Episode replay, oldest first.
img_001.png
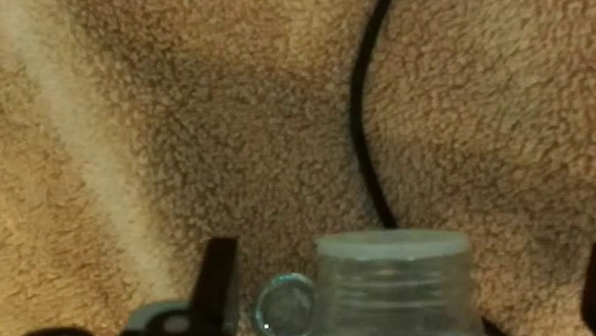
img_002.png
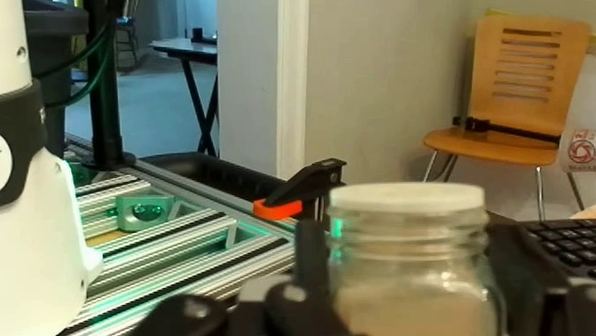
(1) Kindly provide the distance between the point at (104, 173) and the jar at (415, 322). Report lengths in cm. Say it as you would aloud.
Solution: Fifty-six centimetres
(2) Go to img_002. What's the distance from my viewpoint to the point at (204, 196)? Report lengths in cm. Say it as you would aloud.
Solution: Sixty-one centimetres
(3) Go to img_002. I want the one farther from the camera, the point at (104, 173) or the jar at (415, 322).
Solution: The point at (104, 173)
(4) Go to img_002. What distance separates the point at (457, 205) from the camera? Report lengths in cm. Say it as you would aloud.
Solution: Sixteen centimetres
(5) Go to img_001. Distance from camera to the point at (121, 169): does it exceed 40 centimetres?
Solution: No
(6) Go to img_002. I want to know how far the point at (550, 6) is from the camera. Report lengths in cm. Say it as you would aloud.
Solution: Two hundred forty-five centimetres
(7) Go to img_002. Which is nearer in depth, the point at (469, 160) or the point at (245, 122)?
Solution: The point at (245, 122)
